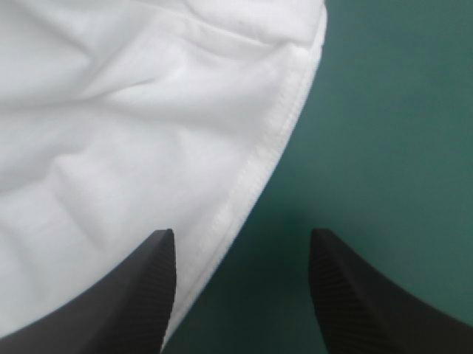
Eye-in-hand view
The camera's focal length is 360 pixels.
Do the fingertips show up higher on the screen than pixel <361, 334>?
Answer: yes
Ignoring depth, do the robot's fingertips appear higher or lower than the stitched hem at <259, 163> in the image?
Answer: lower
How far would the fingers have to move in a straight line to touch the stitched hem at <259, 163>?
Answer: about 3.8 centimeters
